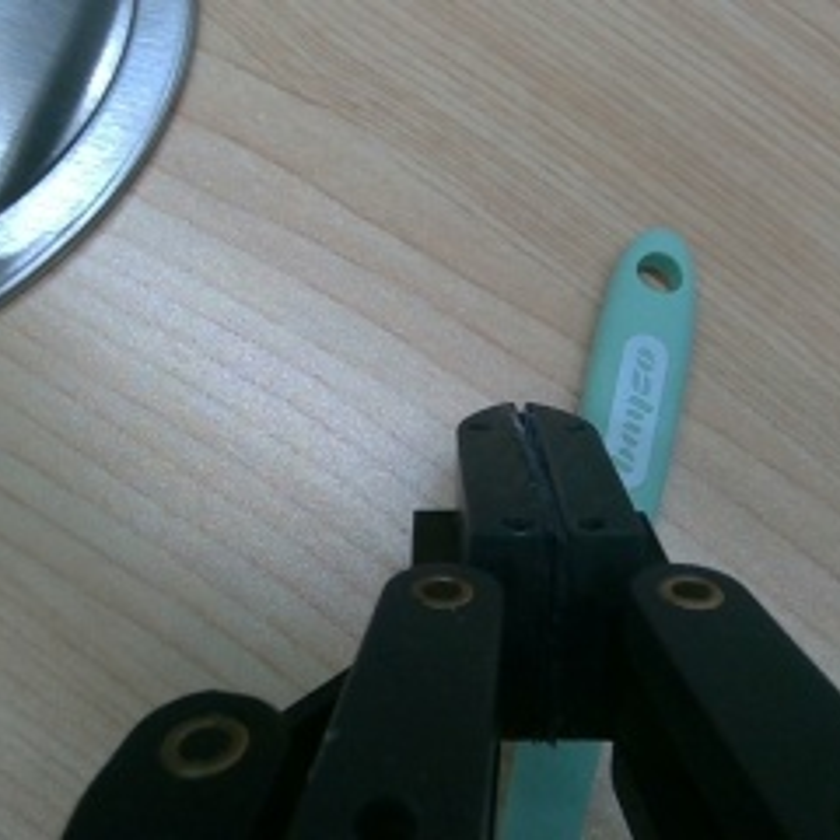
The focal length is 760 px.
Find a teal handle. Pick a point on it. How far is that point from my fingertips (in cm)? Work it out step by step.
Where the fingertips would meet: at (513, 463), depth ≈ 11.2 cm
Teal handle: at (649, 316), depth ≈ 11.9 cm
Forward = object depth - fingertip depth = 11.9 - 11.2 = 0.7 cm
Right of the fingertips ≈ 2.2 cm
Down from the fingertips ≈ -2.3 cm
Distance = √(forward² + right² + down²) = √(0.7² + 2.2² + (-2.3)²) = 3.3 cm
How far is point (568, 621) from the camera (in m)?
0.077
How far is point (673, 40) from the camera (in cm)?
14.3
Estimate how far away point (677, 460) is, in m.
0.119
